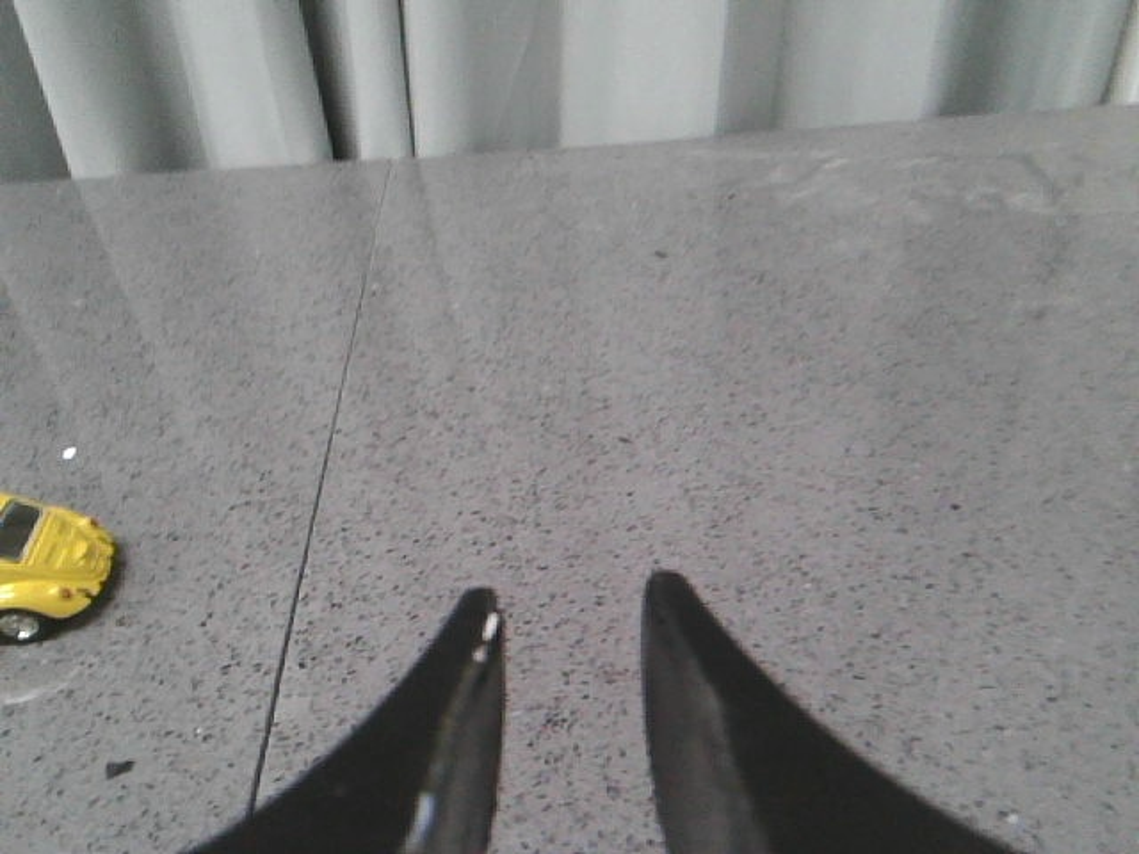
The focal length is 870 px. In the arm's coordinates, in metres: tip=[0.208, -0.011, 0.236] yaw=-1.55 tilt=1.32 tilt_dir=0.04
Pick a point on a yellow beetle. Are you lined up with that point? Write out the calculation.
Yellow beetle: at (57, 552)
Spot straight below the gripper: below the image
Offset right in the image ~ -0.179 m
Offset up in the image ~ 0.132 m
Image right, in the arm's axes = (cos(yaw), sin(yaw)) = (cos(-1.55), sin(-1.55)) = (0.021, -1.000)
Image up, in the arm's axes = (-sin(yaw), cos(yaw)) = (1.000, 0.021)
Move = offset right * image right + offset up * image up = -0.179 * (0.021, -1.000) + 0.132 * (1.000, 0.021) = (0.128, 0.182) m
Goal = tip + move = (0.208, -0.011) + (0.128, 0.182) = (0.336, 0.171) m
Distance to move = sqrt(0.128**2 + 0.182**2) = 0.223 m
Lined up (within 0.02 m)? 0.223 >= 0.02, so no
